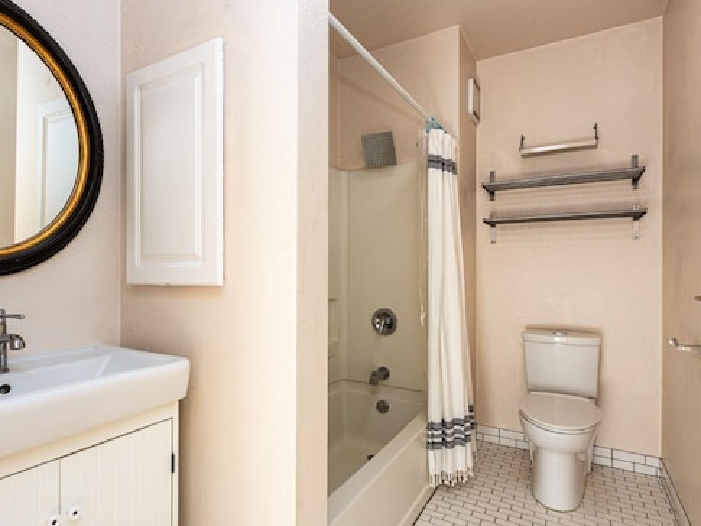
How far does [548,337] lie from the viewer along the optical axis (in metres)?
2.47

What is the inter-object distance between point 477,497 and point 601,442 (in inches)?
37.9

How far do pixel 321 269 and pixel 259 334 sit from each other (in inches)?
9.7

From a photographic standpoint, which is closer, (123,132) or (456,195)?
(123,132)

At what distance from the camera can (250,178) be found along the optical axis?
1091 millimetres

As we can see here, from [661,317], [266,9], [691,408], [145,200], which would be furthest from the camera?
[661,317]

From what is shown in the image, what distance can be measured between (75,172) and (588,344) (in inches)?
104

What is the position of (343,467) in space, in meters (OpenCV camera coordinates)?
(-0.05, 1.18, 2.31)

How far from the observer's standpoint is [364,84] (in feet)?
9.07

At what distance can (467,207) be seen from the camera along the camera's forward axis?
2.68m

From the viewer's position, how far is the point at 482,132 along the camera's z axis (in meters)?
2.86

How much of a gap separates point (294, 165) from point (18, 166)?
833 mm

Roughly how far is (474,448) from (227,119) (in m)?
2.28

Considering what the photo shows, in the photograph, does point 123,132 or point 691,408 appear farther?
point 691,408

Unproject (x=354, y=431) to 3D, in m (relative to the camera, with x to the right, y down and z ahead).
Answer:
(0.02, 1.05, 2.52)

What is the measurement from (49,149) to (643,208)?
288 centimetres

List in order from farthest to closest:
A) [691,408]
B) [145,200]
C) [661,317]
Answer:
[661,317], [691,408], [145,200]

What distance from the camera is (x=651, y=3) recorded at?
2347 millimetres

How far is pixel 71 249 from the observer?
125 cm

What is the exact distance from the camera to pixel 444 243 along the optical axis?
2103 millimetres

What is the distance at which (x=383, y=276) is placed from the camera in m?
2.64

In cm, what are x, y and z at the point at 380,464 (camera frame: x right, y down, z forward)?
(12, 85, 169)

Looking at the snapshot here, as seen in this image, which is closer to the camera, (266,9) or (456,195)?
(266,9)
